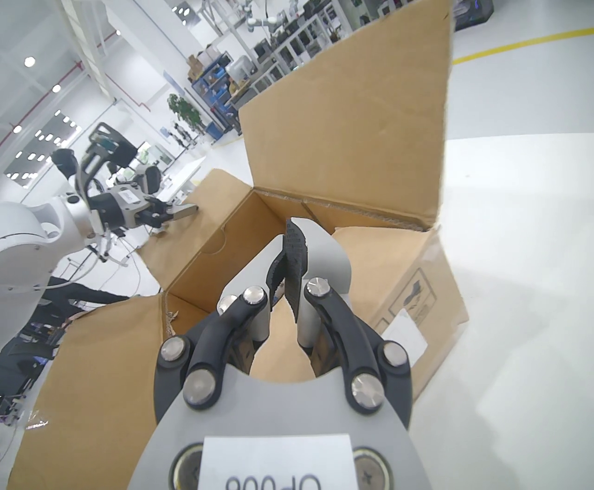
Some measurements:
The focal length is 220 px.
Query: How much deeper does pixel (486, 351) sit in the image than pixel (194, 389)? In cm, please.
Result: 14.1
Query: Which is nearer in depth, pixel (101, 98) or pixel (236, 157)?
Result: pixel (236, 157)
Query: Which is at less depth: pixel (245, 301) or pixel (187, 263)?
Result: pixel (245, 301)
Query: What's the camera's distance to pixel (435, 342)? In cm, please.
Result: 18.1
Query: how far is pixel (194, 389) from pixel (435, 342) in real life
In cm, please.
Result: 20.3
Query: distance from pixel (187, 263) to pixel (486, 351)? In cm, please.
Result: 38.5
